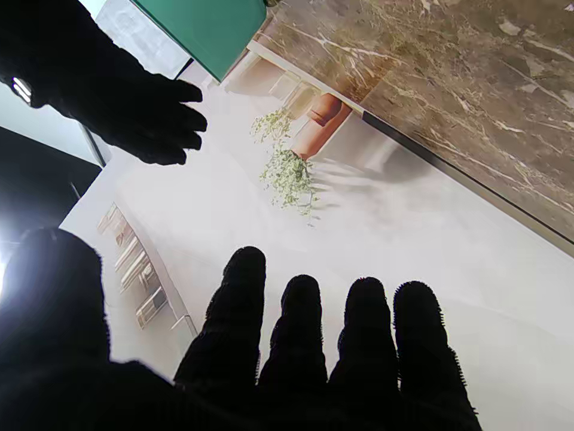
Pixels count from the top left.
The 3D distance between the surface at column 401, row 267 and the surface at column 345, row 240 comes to 12.1 cm.
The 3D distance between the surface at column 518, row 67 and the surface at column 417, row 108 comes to 20.4 cm.
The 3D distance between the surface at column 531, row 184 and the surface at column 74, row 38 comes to 47.7 cm.
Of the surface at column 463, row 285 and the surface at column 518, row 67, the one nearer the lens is the surface at column 518, row 67.
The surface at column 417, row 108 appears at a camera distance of 44.8 cm.
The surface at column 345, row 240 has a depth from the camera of 67.2 cm.
